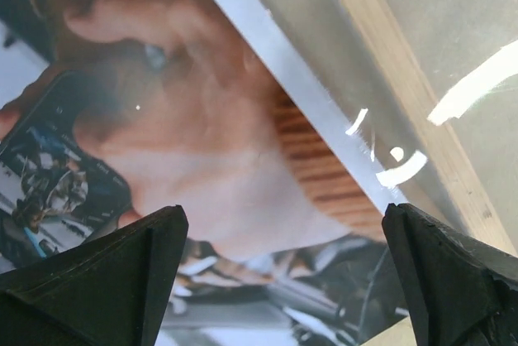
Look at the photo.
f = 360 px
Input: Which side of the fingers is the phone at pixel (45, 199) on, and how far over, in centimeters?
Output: Left by 13.5 cm
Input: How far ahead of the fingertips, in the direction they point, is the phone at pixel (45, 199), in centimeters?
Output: ~2.9 cm
